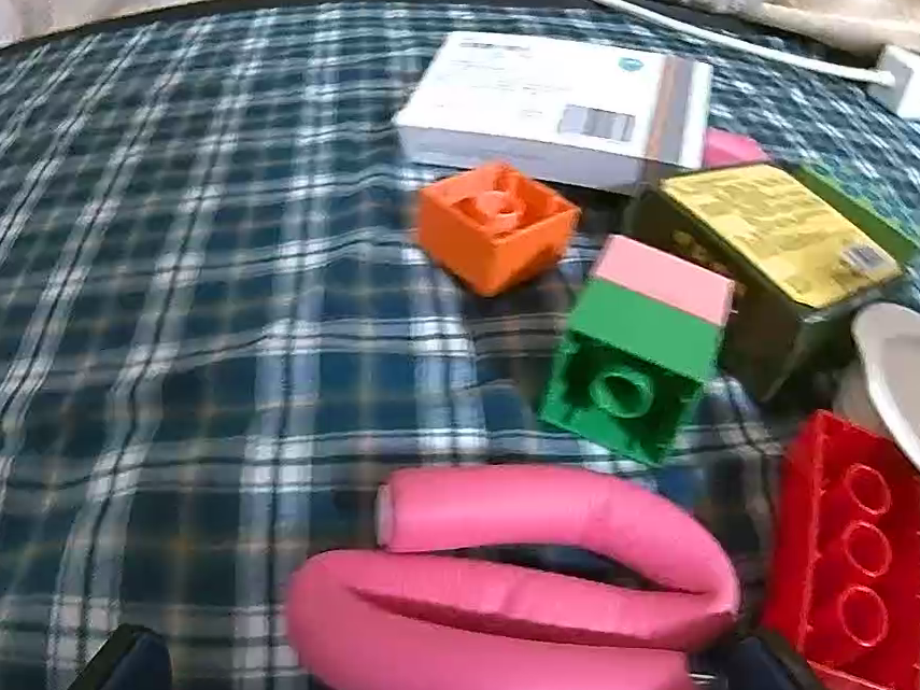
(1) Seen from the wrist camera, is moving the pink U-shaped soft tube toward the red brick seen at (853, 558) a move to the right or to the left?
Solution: right
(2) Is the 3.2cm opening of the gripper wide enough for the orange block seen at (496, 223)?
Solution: no
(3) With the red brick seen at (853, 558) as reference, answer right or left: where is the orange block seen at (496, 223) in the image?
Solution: left
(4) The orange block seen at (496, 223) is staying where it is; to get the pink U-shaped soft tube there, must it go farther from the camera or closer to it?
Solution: farther
